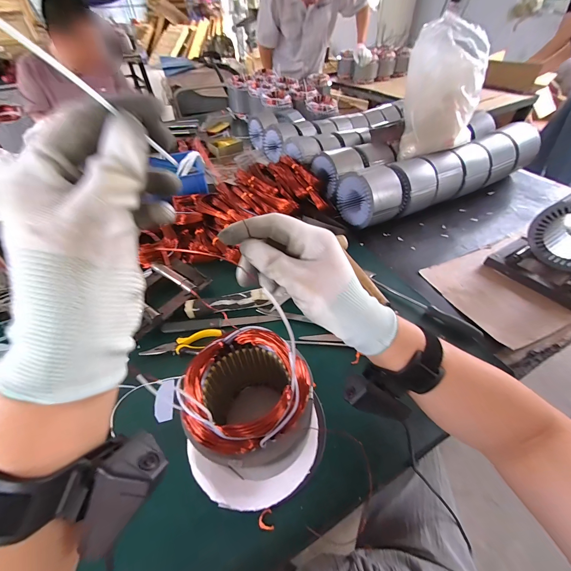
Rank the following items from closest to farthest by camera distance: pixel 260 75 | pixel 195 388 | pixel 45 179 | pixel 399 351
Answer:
pixel 45 179, pixel 399 351, pixel 195 388, pixel 260 75

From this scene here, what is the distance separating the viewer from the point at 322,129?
1056 mm

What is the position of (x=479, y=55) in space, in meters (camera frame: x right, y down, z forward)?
(0.572, -0.678, 0.783)

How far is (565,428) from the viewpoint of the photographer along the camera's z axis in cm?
24.4

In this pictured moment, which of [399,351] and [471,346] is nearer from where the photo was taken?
[399,351]

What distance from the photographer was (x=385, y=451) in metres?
0.405

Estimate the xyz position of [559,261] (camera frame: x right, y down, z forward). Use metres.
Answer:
(0.624, -0.055, 0.604)

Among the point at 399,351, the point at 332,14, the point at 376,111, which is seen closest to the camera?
the point at 399,351

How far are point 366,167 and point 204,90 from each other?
1747 mm

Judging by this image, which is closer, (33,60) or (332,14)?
(33,60)

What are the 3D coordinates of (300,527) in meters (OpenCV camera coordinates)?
(0.019, 0.315, 0.347)

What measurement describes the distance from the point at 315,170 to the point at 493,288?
600mm

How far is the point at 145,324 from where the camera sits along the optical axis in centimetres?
52.4

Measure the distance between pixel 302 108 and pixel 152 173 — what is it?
1.413m

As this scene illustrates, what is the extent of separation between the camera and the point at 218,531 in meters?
0.341

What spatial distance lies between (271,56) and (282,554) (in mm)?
2510

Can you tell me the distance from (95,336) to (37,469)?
76 millimetres

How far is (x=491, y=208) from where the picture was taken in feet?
2.953

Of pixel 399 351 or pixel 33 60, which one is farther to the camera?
pixel 33 60

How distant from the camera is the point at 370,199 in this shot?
690 millimetres

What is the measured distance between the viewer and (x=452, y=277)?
645mm

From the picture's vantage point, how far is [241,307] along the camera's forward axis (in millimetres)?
572

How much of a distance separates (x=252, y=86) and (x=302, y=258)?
1.512 meters
